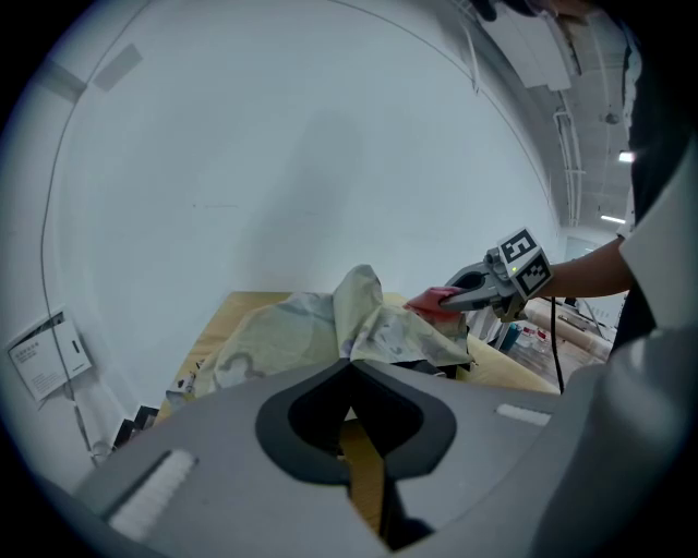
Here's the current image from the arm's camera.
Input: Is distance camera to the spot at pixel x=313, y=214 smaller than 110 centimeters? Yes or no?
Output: Yes.
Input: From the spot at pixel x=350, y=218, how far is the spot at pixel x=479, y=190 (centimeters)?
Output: Around 80.8 centimeters.
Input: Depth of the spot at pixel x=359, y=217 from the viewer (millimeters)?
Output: Around 524 millimeters.
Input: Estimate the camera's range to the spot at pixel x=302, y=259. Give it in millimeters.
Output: Around 498 millimeters.
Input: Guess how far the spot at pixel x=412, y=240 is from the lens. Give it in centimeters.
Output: Around 63.0 centimeters.
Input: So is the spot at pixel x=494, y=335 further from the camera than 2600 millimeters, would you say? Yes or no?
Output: No.
